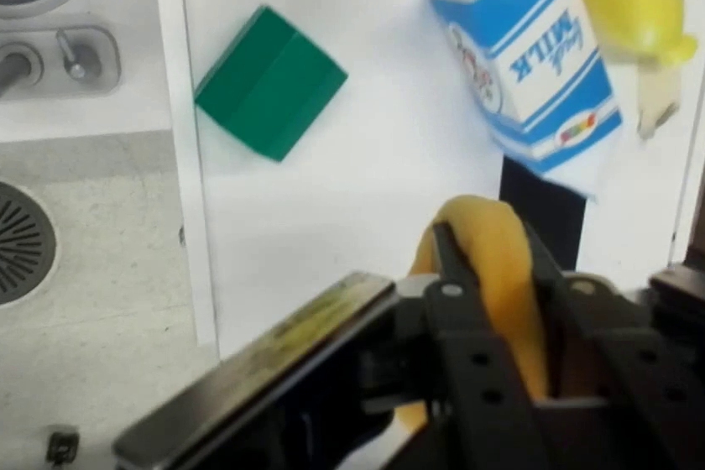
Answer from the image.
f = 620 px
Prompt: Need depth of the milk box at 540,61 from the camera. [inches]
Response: About 8.7 in from the camera.

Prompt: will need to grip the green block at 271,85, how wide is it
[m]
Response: Looks like 0.036 m.

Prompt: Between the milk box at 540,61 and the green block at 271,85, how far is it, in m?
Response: Straight line: 0.096 m.

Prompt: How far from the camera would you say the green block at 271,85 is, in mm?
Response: Somewhere near 198 mm.

